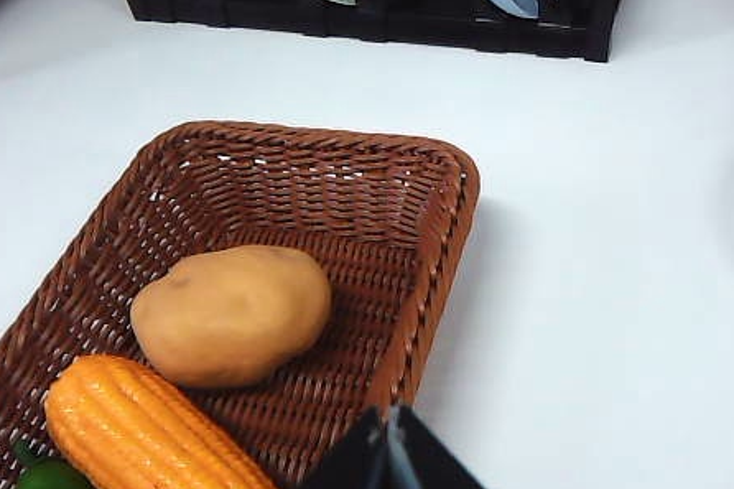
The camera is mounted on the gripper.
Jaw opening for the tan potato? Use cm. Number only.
6.3
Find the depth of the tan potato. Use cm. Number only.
32.8
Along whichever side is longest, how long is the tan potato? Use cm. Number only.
8.8
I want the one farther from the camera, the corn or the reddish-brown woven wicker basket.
reddish-brown woven wicker basket
